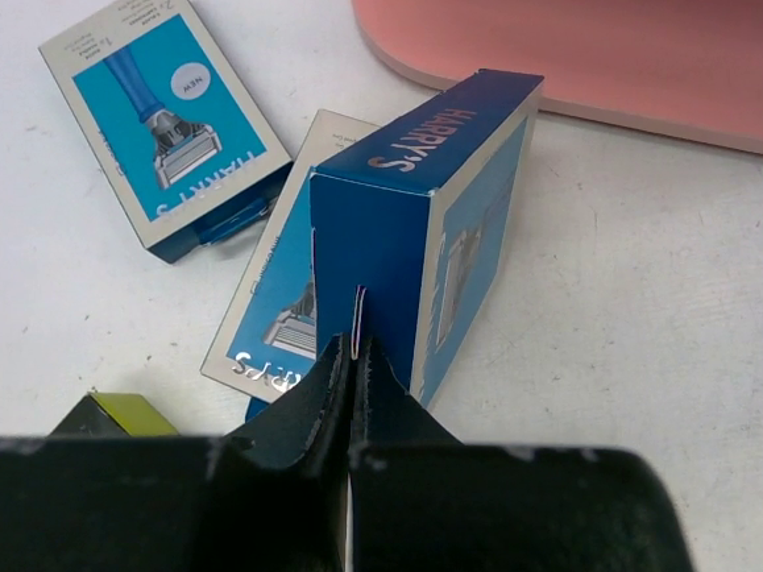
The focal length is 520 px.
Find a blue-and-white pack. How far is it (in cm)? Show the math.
Location: (190, 154)
Endpoints: (99, 162), (239, 79)
Size in the image = sqrt((239 - 99)^2 + (162 - 79)^2) = 163 px
Actual size ≈ 11.1 cm
Distance = focal length * actual size / size in the image = 520 * 11.1 / 163 = 35.4 cm
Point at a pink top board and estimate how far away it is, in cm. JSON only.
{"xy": [676, 49], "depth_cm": 33.5}
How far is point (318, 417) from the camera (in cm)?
8.7
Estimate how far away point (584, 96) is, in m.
0.334
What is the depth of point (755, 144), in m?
0.323
